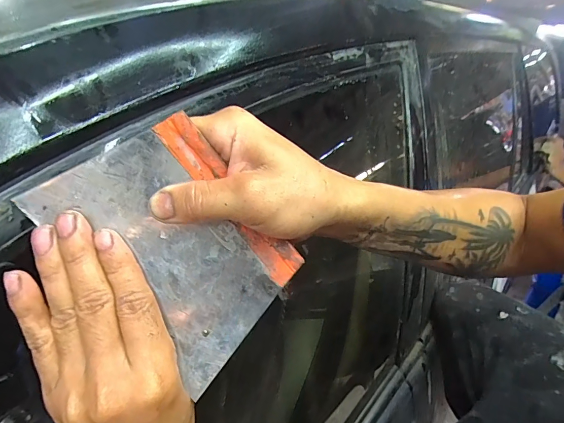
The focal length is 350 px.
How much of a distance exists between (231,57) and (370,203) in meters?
0.17

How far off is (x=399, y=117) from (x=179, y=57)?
345 millimetres

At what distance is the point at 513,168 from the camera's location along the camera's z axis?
144.2 centimetres

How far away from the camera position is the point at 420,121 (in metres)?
0.54

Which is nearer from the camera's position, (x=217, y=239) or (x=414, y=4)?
(x=217, y=239)

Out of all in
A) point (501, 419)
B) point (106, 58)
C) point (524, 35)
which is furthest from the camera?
point (524, 35)

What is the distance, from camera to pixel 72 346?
18.0 cm

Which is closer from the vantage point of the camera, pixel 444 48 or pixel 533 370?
pixel 533 370

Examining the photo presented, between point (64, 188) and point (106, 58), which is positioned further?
point (106, 58)

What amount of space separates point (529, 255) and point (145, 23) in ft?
1.25

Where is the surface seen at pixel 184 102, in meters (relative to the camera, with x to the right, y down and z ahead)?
(-0.072, -0.080, 0.254)

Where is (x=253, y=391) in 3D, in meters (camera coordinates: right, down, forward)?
(-0.053, 0.331, 0.648)

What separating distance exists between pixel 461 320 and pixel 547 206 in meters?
0.33

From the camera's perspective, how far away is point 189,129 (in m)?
0.19

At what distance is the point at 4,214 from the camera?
0.18 metres

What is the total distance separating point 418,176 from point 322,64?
0.26 meters

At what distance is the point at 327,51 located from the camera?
37.5cm

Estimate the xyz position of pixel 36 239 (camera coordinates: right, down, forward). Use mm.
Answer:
(-129, 15, 182)

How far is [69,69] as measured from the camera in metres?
0.21

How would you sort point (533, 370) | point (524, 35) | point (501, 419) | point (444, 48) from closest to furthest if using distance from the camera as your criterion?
1. point (501, 419)
2. point (533, 370)
3. point (444, 48)
4. point (524, 35)

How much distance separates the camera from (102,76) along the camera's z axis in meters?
0.21

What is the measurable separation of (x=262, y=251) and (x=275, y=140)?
0.07m

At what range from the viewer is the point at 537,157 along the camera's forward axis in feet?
4.51
